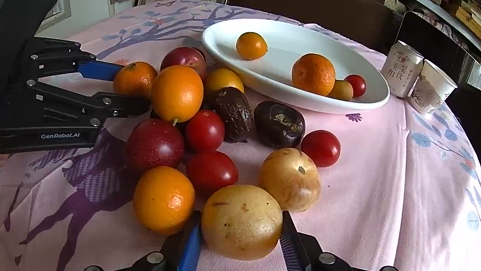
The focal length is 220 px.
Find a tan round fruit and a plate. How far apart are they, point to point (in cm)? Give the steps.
Tan round fruit: pixel (241, 220), depth ≈ 9.9 cm
Plate: pixel (257, 78), depth ≈ 17.8 cm
Gap across the image ≈ 9.9 cm
Depth gap = 17.8 − 9.9 = 7.9 cm
Straight-line distance = √(gap across the image² + depth gap²) = √(9.9² + 7.9²) = 12.7 cm
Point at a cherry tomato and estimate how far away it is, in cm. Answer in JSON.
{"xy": [320, 146], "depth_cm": 15.7}
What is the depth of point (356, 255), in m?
0.12
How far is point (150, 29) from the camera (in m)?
0.33
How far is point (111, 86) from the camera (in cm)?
20.7
